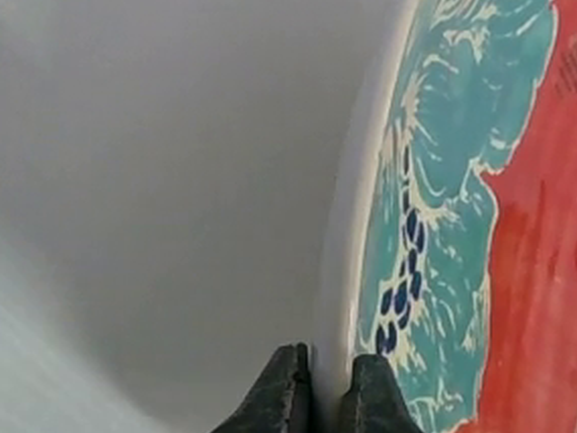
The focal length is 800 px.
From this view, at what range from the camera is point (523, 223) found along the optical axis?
252mm

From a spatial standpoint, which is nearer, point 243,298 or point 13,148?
point 13,148

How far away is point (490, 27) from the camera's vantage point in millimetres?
207

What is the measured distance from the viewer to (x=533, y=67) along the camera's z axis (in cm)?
23.1

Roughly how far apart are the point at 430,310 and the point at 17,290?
0.337ft

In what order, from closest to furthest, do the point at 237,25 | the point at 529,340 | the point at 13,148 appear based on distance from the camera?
1. the point at 13,148
2. the point at 237,25
3. the point at 529,340

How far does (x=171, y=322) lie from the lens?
0.692 ft

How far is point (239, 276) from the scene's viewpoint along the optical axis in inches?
8.97

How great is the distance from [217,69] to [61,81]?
0.150ft

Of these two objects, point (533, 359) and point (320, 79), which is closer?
point (320, 79)

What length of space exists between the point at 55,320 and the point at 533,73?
5.86 inches

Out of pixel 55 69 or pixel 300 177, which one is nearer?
pixel 55 69

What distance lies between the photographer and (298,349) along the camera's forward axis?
0.460 feet

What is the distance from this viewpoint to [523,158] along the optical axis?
0.24 meters

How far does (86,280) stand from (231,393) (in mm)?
65

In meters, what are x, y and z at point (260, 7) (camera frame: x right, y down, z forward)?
(-0.007, -0.055, 0.218)

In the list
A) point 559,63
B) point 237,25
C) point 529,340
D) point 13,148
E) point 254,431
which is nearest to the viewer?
point 254,431

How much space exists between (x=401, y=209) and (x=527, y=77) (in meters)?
0.07

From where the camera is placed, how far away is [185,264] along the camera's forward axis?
21.1cm

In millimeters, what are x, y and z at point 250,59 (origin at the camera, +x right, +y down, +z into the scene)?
(-10, -41, 217)

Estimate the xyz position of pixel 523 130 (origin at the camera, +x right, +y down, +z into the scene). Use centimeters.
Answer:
(7.2, -2.6, 23.9)

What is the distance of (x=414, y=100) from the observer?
18.9cm
